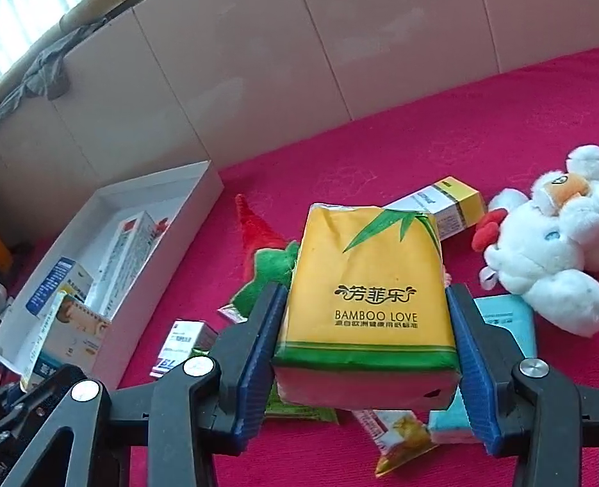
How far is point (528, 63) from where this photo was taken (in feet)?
1.276

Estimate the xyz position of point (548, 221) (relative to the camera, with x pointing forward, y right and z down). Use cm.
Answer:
(17.6, 12.9, -0.9)

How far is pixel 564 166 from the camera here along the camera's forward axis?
0.839 feet

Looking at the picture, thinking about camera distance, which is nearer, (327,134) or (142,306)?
(142,306)

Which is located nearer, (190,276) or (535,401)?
(535,401)

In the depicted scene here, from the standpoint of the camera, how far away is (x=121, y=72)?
0.445 m

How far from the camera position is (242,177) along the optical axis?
18.81 inches

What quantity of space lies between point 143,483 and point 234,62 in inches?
17.10

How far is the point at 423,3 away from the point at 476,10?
64 mm

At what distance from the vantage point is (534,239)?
0.581ft

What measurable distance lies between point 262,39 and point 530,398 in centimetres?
44.5

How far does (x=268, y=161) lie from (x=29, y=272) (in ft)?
1.536

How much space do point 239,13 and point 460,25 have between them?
0.257m

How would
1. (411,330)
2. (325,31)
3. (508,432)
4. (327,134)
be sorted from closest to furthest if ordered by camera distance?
(508,432), (411,330), (325,31), (327,134)

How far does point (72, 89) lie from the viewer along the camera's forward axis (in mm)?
463

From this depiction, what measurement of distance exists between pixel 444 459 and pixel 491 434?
0.128 metres

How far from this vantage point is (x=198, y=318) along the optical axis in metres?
0.325

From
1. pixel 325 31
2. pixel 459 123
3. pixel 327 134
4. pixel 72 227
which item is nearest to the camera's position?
pixel 459 123

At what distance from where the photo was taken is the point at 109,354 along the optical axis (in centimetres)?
29.2

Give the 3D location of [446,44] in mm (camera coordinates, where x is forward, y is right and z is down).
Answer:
(391, 166, -230)

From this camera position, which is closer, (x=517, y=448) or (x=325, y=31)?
(x=517, y=448)

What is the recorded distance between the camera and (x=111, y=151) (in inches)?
20.68

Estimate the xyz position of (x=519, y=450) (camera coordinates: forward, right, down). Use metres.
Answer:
(0.061, 0.041, 0.043)
